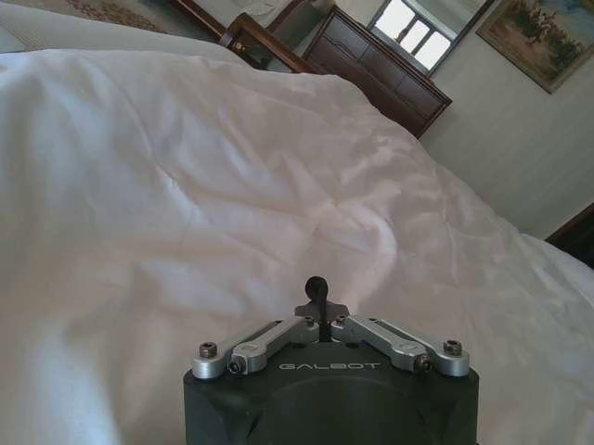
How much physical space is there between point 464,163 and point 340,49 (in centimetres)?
151.3

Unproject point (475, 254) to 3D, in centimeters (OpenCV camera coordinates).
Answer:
(32.7, 5.1, 67.5)

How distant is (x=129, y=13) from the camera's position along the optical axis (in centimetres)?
244.4

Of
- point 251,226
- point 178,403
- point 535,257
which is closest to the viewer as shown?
point 178,403

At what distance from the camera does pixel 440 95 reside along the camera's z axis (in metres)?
2.74

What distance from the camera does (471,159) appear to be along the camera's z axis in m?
3.29

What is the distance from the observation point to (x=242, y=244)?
0.909ft

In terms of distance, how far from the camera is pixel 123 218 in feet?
0.76

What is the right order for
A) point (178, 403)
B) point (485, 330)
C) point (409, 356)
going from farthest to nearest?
point (485, 330) → point (178, 403) → point (409, 356)

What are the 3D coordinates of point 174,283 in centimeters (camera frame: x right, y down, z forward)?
(-7.4, 3.3, 21.6)

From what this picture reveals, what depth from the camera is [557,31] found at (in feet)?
9.20

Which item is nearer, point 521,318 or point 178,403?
point 178,403

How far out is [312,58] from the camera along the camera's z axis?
2.88 metres

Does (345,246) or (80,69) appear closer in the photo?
(80,69)

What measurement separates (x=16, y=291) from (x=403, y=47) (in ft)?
11.44

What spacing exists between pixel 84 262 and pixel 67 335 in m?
0.05

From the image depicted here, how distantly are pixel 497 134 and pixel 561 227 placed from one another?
3.386 feet

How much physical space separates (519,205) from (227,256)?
3.68 meters

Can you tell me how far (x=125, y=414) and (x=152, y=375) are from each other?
0.071 ft

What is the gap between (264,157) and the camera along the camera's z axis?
0.40m

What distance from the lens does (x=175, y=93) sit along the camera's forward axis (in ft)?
1.01

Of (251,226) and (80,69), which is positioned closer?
(80,69)

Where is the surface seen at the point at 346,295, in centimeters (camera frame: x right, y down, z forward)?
(3.9, 5.6, 30.0)
